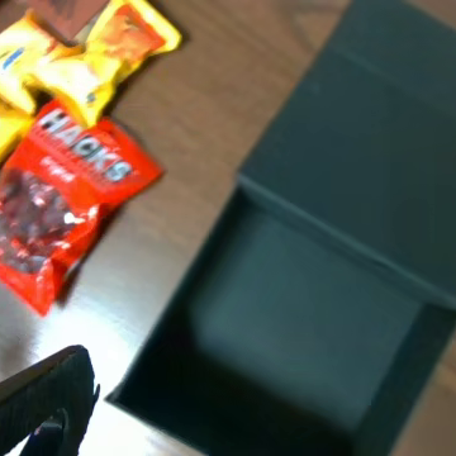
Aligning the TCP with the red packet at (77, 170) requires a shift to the left.
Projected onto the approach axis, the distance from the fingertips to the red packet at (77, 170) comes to 257 mm.
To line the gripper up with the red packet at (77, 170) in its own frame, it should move 176 mm left and 28 mm down.
